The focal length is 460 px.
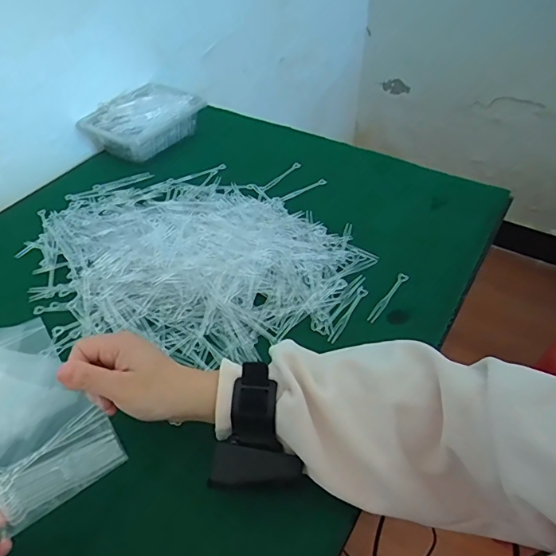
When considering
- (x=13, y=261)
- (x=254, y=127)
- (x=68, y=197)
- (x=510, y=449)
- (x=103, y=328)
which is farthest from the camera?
(x=254, y=127)

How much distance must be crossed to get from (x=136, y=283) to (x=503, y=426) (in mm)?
390

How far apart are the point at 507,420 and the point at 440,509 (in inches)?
4.04

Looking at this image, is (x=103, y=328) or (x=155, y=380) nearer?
(x=155, y=380)

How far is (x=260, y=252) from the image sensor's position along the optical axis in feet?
1.79

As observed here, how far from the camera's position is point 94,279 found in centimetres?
53.2

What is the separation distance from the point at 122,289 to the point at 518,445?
1.347 ft

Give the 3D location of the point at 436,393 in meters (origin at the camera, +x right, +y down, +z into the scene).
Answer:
(0.124, 0.090, 0.364)

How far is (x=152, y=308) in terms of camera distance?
0.51 metres

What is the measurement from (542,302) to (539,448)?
1371mm

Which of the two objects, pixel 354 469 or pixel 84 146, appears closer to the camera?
pixel 354 469

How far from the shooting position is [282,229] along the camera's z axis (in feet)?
1.94

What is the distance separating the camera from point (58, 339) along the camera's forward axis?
50.0cm

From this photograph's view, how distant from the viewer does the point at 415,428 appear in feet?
1.17

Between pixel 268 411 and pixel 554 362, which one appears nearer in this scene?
pixel 268 411

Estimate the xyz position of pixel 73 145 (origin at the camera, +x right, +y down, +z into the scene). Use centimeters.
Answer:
(-32.0, -20.8, 72.6)

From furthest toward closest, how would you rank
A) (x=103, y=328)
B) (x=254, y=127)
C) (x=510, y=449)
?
(x=254, y=127)
(x=103, y=328)
(x=510, y=449)

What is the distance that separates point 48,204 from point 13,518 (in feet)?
1.49

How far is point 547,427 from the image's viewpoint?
29.2 centimetres

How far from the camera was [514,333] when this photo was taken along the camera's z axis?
1516mm

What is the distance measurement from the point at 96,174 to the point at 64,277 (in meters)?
0.24

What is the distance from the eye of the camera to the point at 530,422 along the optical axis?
30.3cm

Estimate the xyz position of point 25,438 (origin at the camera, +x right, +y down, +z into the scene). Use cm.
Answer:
(-23.0, 14.6, 42.2)
